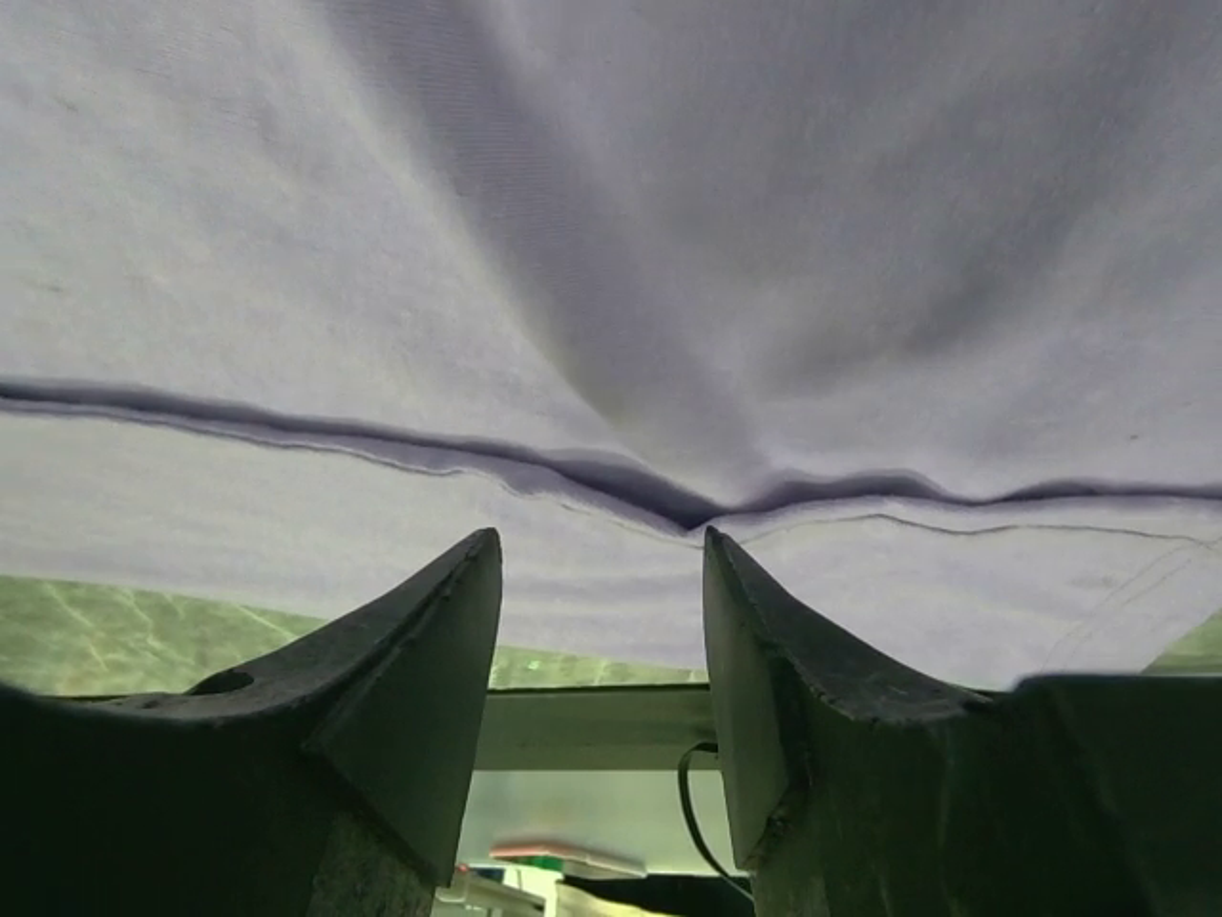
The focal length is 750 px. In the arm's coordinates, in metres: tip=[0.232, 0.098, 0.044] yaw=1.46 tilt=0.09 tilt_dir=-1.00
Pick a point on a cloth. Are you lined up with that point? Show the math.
Cloth: pixel (846, 285)
Going straight down, the gripper lands at: (614, 415)
Error right in the picture ~ 0.042 m
Error up in the picture ~ 0.041 m
Picture right, in the arm's axes = (cos(yaw), sin(yaw)) = (cos(1.46), sin(1.46)) = (0.111, 0.994)
Picture up, in the arm's axes = (-sin(yaw), cos(yaw)) = (-0.994, 0.111)
Move = error right * picture right + error up * picture up = 0.042 * (0.111, 0.994) + 0.041 * (-0.994, 0.111) = (-0.036, 0.046) m
Goal = tip + move = (0.232, 0.098) + (-0.036, 0.046) = (0.196, 0.144) m
Length of the move = sqrt((-0.036)**2 + 0.046**2) = 0.058 m
Lined up (within 0.02 m)? 0.058 >= 0.02, so no
